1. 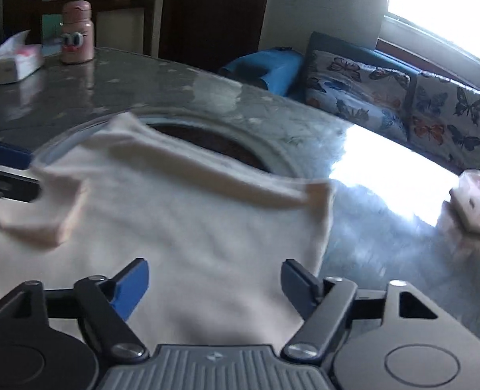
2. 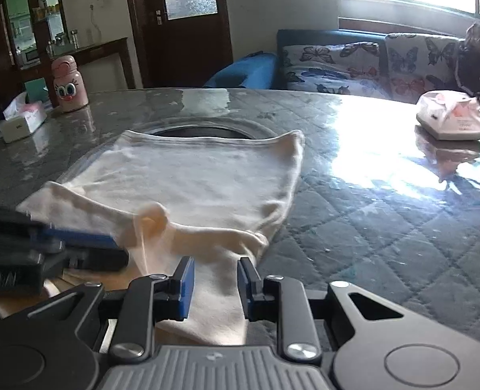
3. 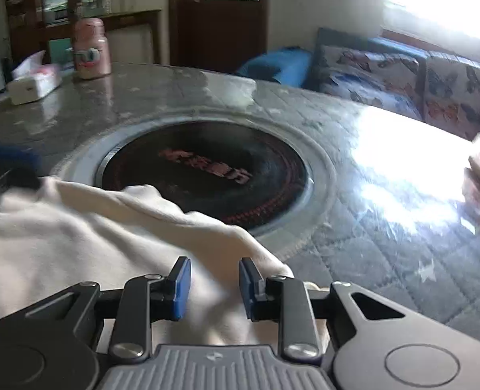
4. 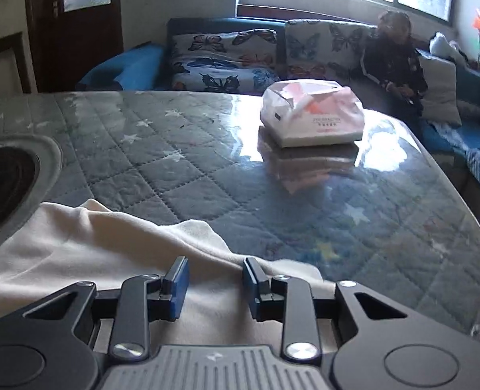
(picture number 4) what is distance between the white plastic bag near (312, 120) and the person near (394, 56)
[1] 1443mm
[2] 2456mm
1
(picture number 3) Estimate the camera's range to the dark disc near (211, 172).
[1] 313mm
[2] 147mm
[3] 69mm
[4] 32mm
1
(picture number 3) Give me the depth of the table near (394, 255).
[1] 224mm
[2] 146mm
1
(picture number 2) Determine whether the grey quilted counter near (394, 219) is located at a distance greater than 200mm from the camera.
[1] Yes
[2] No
1
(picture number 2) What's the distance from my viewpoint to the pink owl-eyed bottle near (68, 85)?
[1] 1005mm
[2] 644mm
2
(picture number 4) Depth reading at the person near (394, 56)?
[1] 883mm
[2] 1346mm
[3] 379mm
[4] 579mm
2
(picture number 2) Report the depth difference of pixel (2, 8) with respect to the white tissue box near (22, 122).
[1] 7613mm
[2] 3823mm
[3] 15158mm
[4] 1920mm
4
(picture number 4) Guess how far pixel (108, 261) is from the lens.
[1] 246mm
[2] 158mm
2
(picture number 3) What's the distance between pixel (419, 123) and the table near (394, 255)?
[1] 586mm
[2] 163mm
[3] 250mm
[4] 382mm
4
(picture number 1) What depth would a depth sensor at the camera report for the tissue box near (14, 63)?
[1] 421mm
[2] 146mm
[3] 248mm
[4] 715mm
1
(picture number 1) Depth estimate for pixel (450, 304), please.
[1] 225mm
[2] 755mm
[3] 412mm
1
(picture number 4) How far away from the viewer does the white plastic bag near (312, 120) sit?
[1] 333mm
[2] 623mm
1
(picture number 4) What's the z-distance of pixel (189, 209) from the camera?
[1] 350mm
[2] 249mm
2
